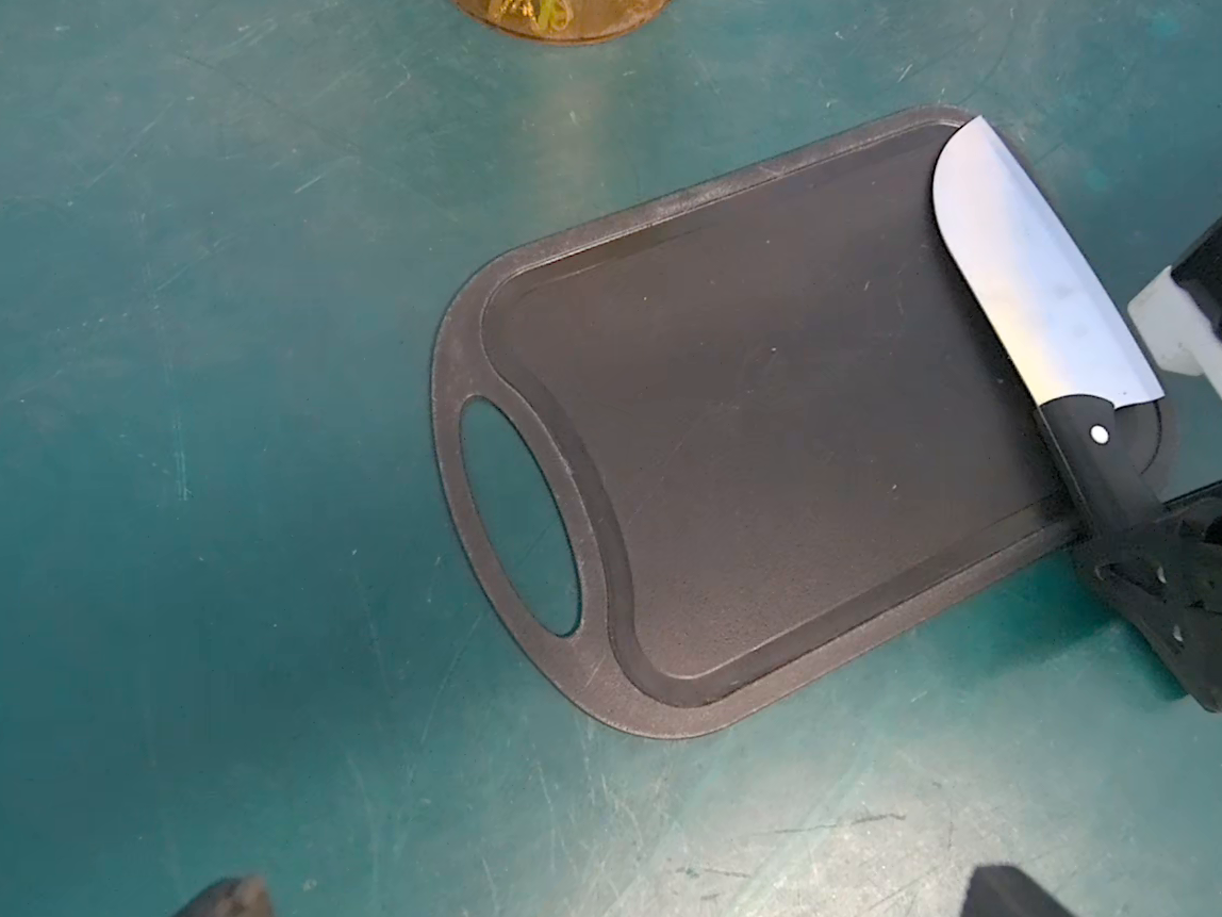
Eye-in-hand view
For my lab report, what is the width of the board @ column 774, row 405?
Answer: It's about 250 millimeters across.
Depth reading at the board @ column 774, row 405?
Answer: 302 millimeters, roughly.
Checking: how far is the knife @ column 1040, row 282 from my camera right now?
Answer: Close to 321 millimeters.
